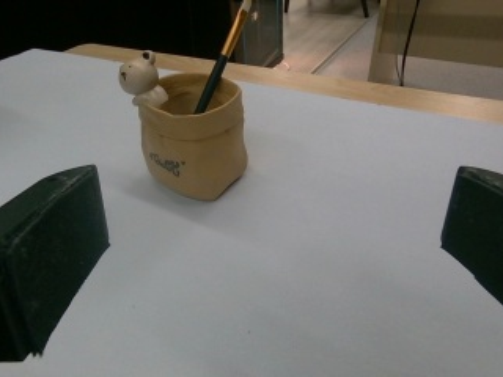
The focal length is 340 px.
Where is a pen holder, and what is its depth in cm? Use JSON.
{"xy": [194, 153], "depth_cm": 23.9}
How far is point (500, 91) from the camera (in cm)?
181.3
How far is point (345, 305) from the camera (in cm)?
19.4
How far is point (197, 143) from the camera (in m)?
0.23
